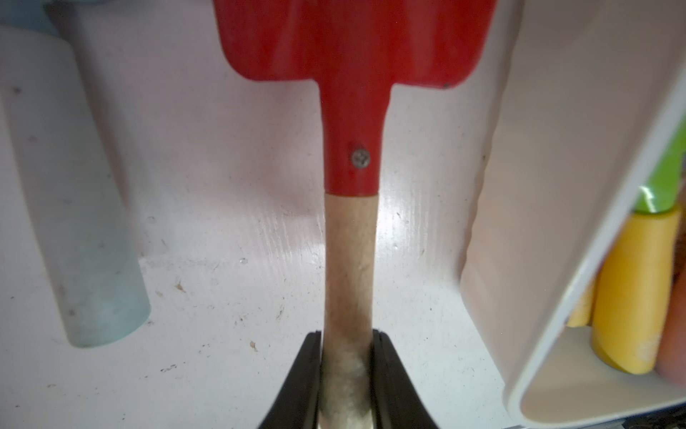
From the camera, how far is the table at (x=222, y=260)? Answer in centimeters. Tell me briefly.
Around 12.9 cm.
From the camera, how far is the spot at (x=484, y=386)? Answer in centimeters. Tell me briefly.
Around 23.7 cm.
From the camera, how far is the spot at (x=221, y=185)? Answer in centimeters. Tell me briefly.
Around 11.0 cm.
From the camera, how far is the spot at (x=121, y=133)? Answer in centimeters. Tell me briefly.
Around 9.5 cm.
